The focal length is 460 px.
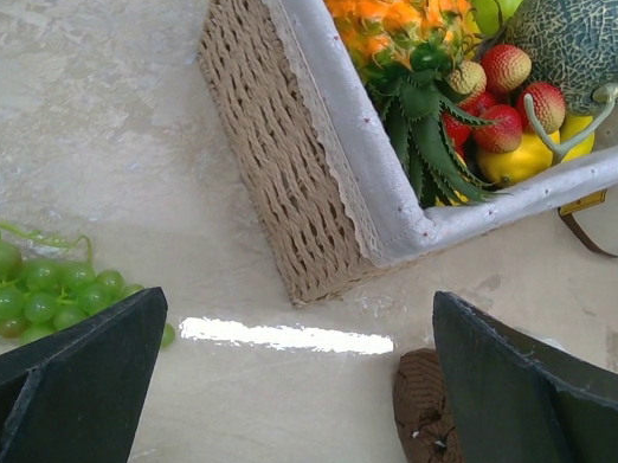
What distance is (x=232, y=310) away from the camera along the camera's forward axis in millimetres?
357

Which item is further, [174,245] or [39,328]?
[174,245]

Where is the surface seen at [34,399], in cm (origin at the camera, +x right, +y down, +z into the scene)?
(-4.8, 2.9, 8.1)

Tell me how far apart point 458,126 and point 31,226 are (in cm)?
31.9

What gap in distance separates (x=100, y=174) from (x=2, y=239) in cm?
8.1

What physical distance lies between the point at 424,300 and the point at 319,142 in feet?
0.696

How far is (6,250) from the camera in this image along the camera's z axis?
0.275 meters

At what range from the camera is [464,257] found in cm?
45.1

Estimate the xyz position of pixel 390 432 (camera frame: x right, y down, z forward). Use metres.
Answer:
(0.066, 0.162, 0.371)

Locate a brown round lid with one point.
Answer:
[427, 428]

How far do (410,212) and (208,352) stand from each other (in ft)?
0.653

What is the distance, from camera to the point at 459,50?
0.275m

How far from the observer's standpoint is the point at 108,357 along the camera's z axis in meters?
0.109

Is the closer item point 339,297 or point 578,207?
point 339,297

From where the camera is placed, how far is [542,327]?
46.1 cm

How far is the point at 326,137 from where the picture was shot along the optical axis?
256mm

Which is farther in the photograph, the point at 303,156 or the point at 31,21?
the point at 31,21

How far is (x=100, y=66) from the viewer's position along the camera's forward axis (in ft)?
1.239
